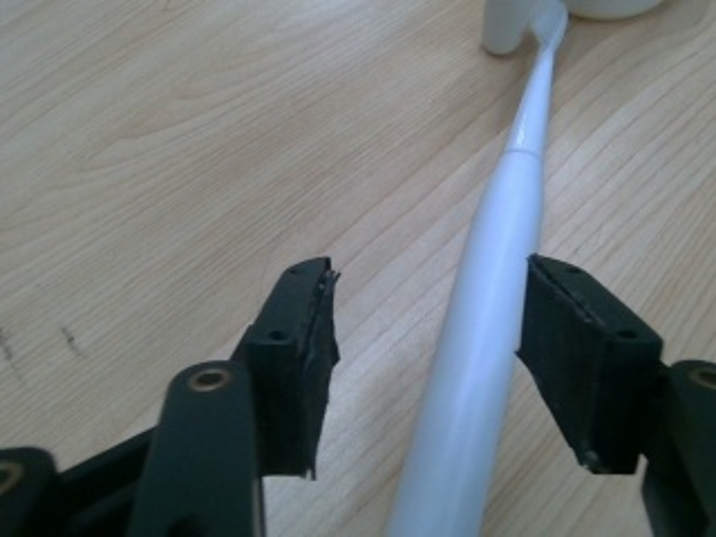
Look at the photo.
The camera sees the point at (468,495) at a depth of 13.9 cm.
Depth-wise, the point at (681,112) exceeds the toothbrush at (486,303) by 3.9 cm.
The distance from the camera to the point at (363,419) is 16.2 cm.
The distance from the camera to the point at (182,265) comes out to 19.0 cm.
